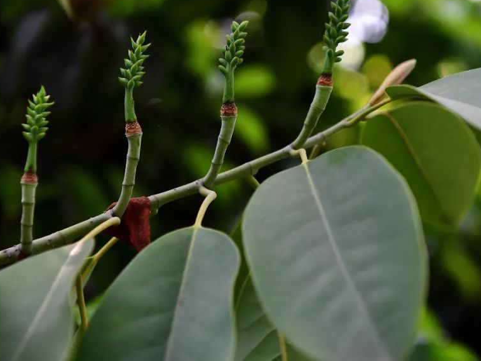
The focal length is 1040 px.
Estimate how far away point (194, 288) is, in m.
0.280
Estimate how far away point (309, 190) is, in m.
0.289
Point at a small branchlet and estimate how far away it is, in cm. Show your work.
Location: (133, 74)
Edge pixels: (126, 121), (143, 31)
Span in the image = √((143 − 126)² + (121 − 31)²) = 92 px
Physical span ≈ 2.5 cm
Depth = focal length × physical span / span in the image = 1040 × 2.5 / 92 = 28.3 cm
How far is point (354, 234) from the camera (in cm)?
27.2
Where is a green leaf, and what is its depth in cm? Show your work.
Location: (429, 156)
Edge pixels: (391, 111), (470, 204)
Span in the image = √((470 − 391)² + (204 − 111)²) = 122 px
Physical span ≈ 4.3 cm
Depth = focal length × physical span / span in the image = 1040 × 4.3 / 122 = 36.7 cm
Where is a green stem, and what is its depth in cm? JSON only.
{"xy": [154, 201], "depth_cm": 31.2}
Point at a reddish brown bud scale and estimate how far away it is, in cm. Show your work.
Location: (133, 224)
Edge pixels: (129, 243), (139, 197)
Span in the image = √((139 − 129)² + (243 − 197)²) = 47 px
Physical span ≈ 1.4 cm
Depth = focal length × physical span / span in the image = 1040 × 1.4 / 47 = 31.0 cm
